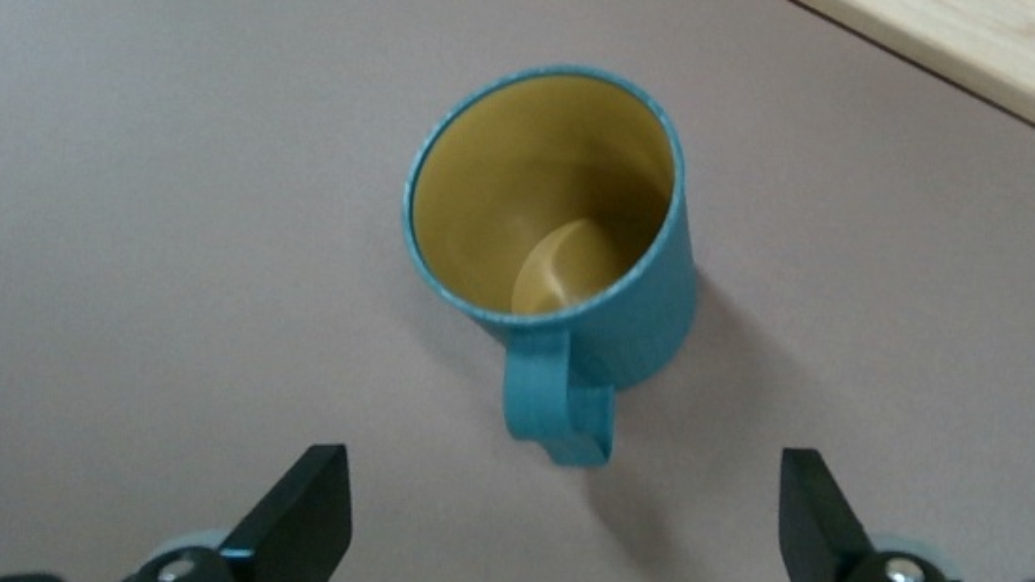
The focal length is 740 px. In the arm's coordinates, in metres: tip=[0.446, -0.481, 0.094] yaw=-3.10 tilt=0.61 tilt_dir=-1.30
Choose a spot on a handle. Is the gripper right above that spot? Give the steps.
Handle: at (552, 412)
Spot straight below the gripper: (630, 533)
Error right in the picture ≈ -0.009 m
Error up in the picture ≈ 0.023 m
Picture right, in the arm's axes = (cos(yaw), sin(yaw)) = (cos(-3.10), sin(-3.10)) = (-0.999, -0.042)
Picture up, in the arm's axes = (-sin(yaw), cos(yaw)) = (0.042, -0.999)
Move = error right × picture right + error up × picture up = -0.009 × (-0.999, -0.042) + 0.023 × (0.042, -0.999) = (0.010, -0.023) m
Target = tip + move = (0.446, -0.481) + (0.010, -0.023) = (0.456, -0.504) m
Distance to move = √(0.010² + (-0.023)²) = 0.025 m
Lined up (within 0.02 m)? 0.025 ≥ 0.02, so no
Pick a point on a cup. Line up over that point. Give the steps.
Cup: at (543, 196)
Spot straight below the gripper: (630, 533)
Error right in the picture ≈ -0.027 m
Error up in the picture ≈ 0.120 m
Picture right, in the arm's axes = (cos(yaw), sin(yaw)) = (cos(-3.10), sin(-3.10)) = (-0.999, -0.042)
Picture up, in the arm's axes = (-sin(yaw), cos(yaw)) = (0.042, -0.999)
Move = error right × picture right + error up × picture up = -0.027 × (-0.999, -0.042) + 0.120 × (0.042, -0.999) = (0.032, -0.119) m
Target = tip + move = (0.446, -0.481) + (0.032, -0.119) = (0.478, -0.600) m
Distance to move = √(0.032² + (-0.119)²) = 0.123 m
Already lined up (within 0.02 m)? 0.123 ≥ 0.02, so no
